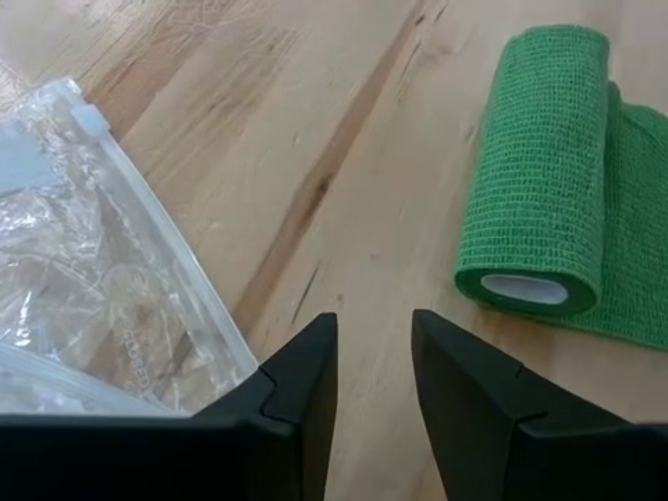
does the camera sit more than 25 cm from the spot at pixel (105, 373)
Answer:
Nope.
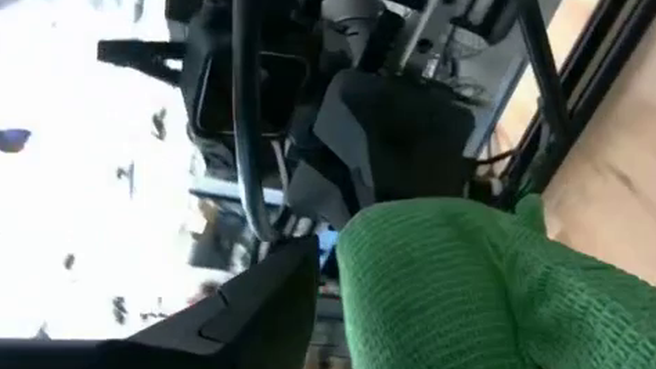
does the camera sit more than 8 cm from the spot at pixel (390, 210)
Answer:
Yep.
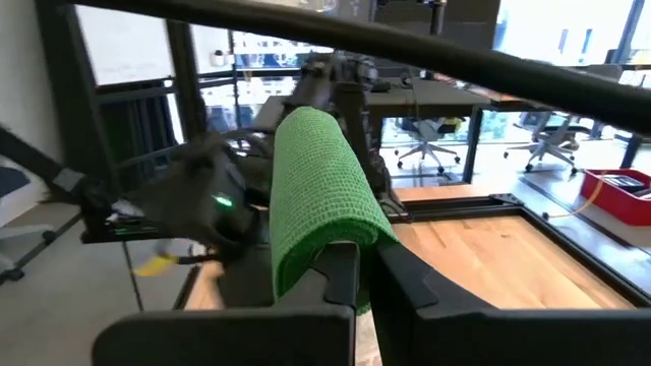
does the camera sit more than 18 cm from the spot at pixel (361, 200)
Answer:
Nope.
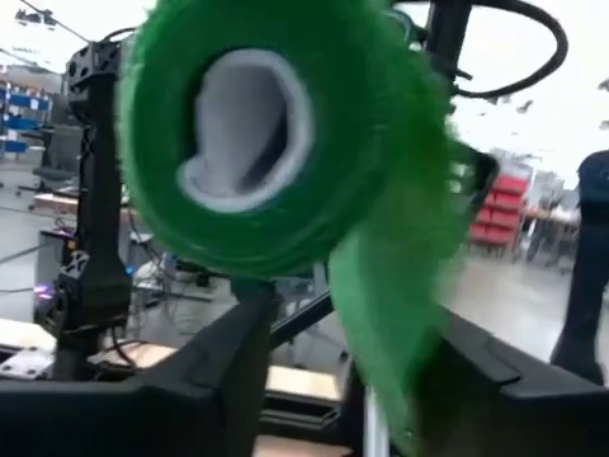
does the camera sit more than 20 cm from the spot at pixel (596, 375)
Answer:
Yep.
